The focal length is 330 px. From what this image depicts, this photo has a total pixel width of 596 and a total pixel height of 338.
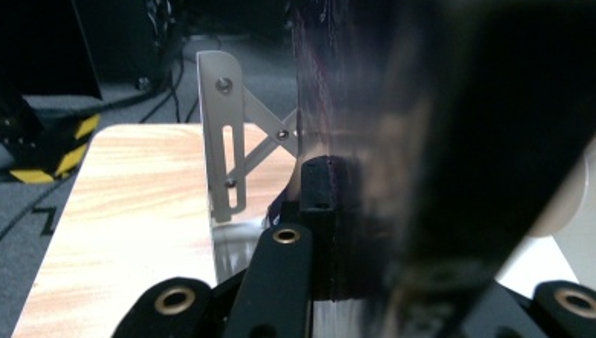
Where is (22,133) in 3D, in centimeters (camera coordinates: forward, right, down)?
(107.6, -88.7, -11.3)

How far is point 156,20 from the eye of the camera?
1.339 m

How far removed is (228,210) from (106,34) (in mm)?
1261

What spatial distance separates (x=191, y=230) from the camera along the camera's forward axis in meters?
0.299

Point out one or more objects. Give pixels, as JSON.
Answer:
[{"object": "cover", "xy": [381, 135]}]

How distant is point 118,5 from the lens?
1.153 metres

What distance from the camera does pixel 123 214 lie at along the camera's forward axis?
0.302 m

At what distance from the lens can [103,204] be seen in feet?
1.006

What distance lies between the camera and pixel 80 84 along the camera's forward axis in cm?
104.3

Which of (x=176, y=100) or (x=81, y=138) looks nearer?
(x=81, y=138)

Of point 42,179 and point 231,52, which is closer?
point 42,179

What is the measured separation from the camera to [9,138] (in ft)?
3.560

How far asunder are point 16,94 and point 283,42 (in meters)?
1.123

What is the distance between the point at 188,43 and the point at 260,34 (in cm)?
36.5

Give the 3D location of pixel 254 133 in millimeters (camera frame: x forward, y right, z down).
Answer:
(385, -50, -41)

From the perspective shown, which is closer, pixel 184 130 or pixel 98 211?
pixel 98 211

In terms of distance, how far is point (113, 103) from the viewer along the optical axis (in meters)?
1.306

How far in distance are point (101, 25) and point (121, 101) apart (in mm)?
280
